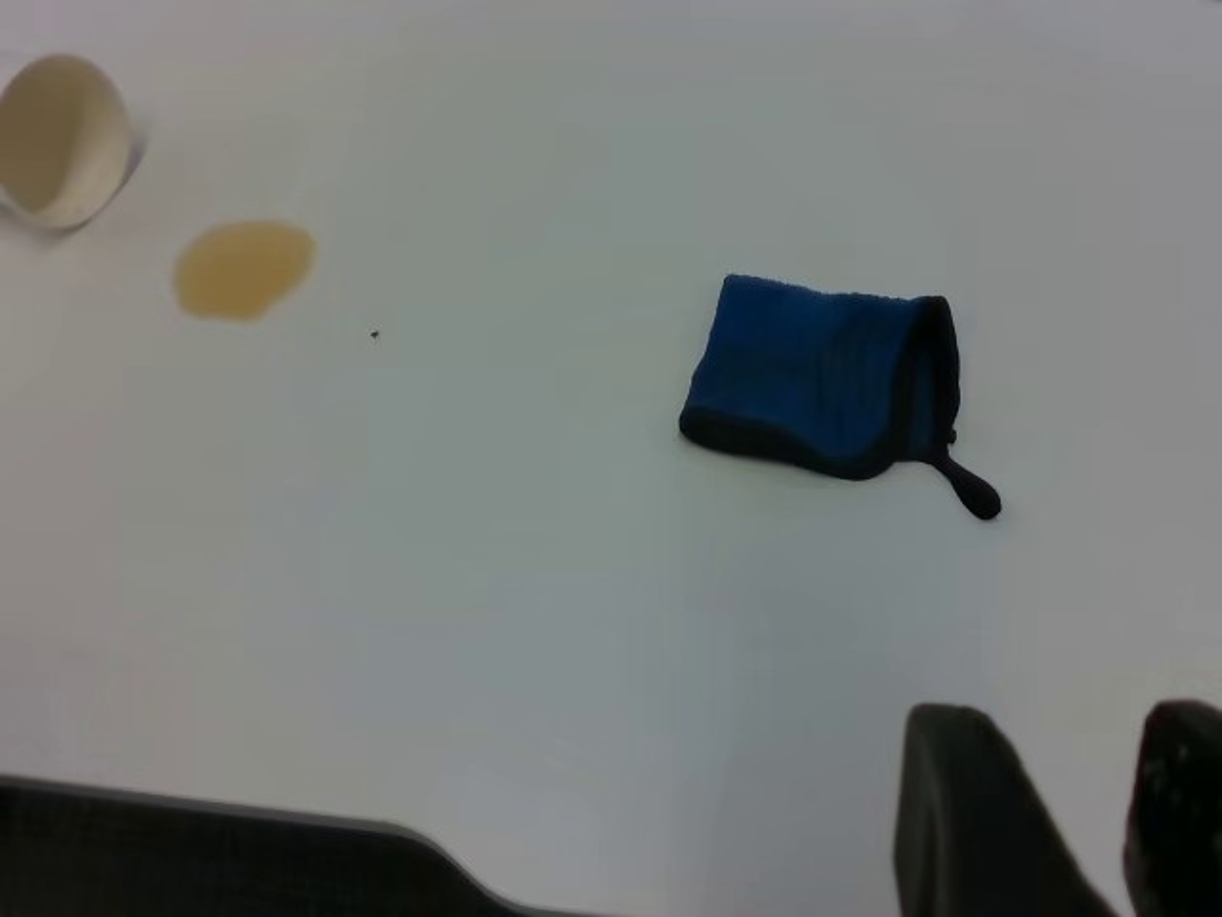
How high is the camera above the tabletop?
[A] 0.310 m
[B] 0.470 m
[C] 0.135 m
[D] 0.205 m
B

